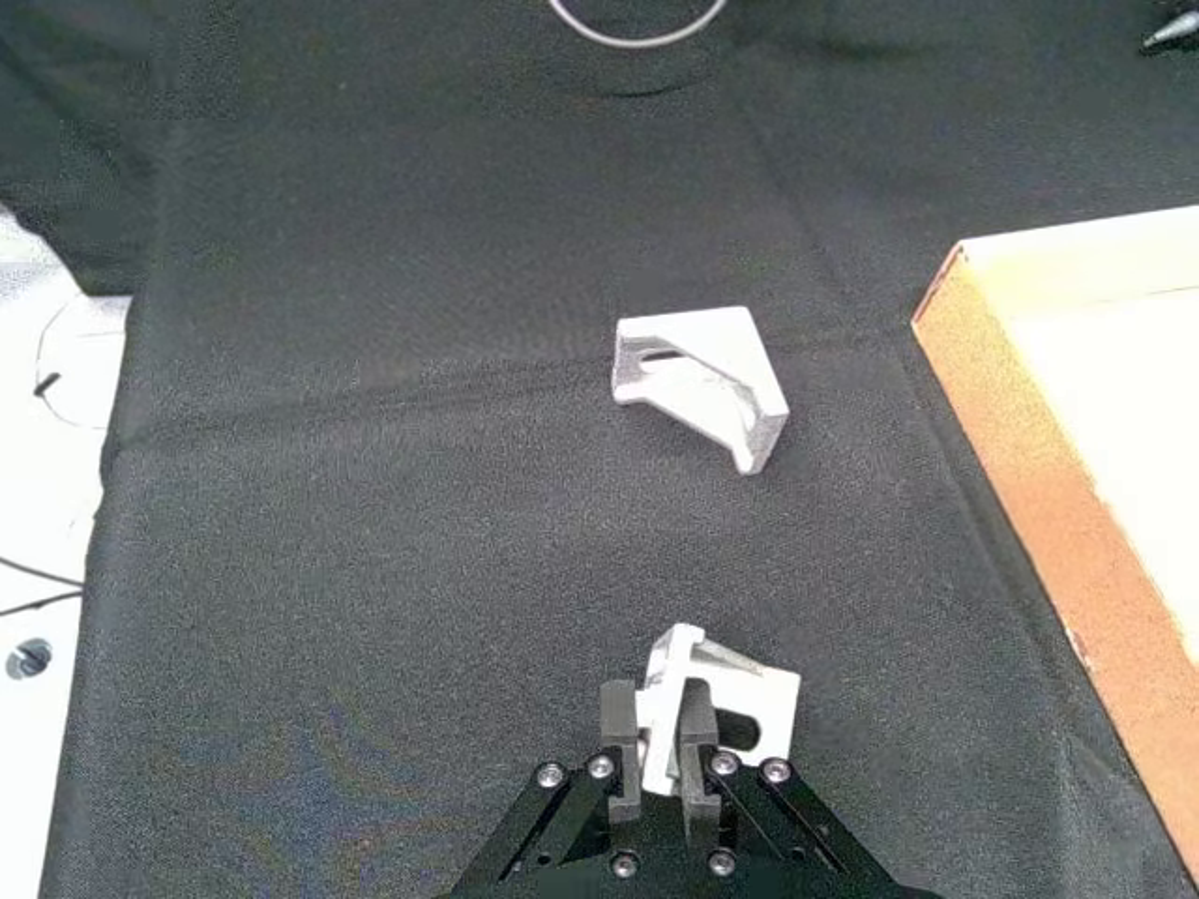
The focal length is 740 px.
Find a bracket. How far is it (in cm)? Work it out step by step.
Position in the image: (697, 381)
Edges: (621, 320), (787, 415)
Size in the image = sqrt((787 - 621)**2 + (415 - 320)**2) = 191 px
Actual size ~ 5.4 cm
Depth = focal length * actual size / size in the image = 740 * 5.4 / 191 = 20.9 cm
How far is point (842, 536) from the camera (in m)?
0.221
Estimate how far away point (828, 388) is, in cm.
24.7
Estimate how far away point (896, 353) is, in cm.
25.5
